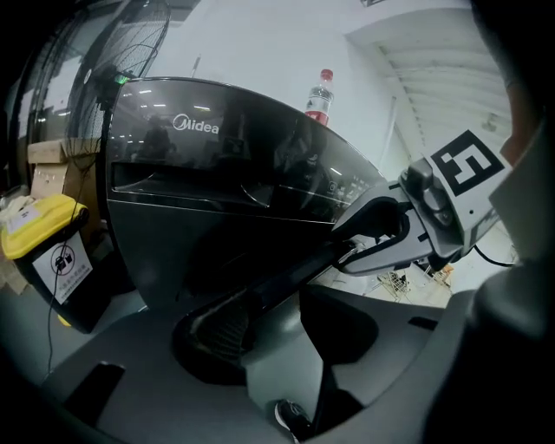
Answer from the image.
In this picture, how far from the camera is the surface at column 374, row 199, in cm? 13.2 cm
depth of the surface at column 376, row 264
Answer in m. 0.101 m
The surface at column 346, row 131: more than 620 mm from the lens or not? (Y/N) Y
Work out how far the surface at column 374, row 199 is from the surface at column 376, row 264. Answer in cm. 7.7 cm
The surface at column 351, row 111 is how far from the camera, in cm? 90.8 cm
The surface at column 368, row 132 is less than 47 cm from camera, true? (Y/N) N
